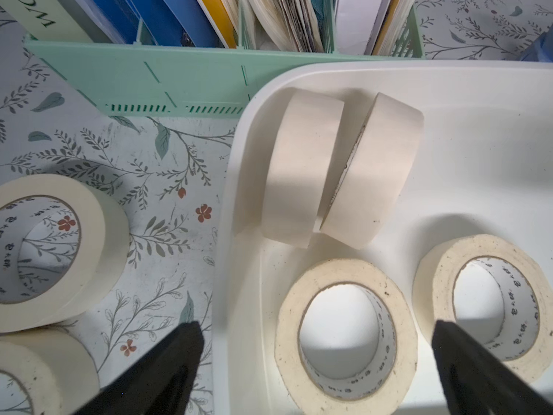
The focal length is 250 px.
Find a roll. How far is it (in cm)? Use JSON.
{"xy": [47, 229], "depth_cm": 23.4}
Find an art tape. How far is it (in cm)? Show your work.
Position in the image: (371, 392)
Endpoints: (275, 335), (417, 337)
Span in pixels = sqrt((417 - 275)**2 + (337 - 335)**2) = 142 px
Real span ~ 11.5 cm
Depth = focal length * real span / span in pixels = 250 * 11.5 / 142 = 20.2 cm
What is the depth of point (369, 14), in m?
0.229
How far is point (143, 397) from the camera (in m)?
0.066
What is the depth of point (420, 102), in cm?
24.4
